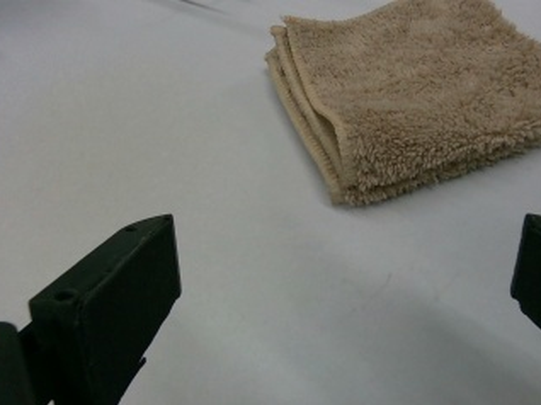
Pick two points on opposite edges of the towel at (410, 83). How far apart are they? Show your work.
True span ≈ 13.0 cm
Edges: (293, 123), (538, 41)
Apparent span = sqrt((538 - 293)^2 + (123 - 41)^2) = 258 px
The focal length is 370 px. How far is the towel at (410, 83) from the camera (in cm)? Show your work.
Depth = focal length * true span / apparent span = 370 * 13.0 / 258 = 18.6 cm
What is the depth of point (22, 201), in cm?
19.8
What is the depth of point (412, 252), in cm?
14.6
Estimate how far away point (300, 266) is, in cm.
15.0
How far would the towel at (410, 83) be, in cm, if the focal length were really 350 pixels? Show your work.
Depth = focal length * true span / apparent span = 350 * 13.0 / 258 = 17.6 cm
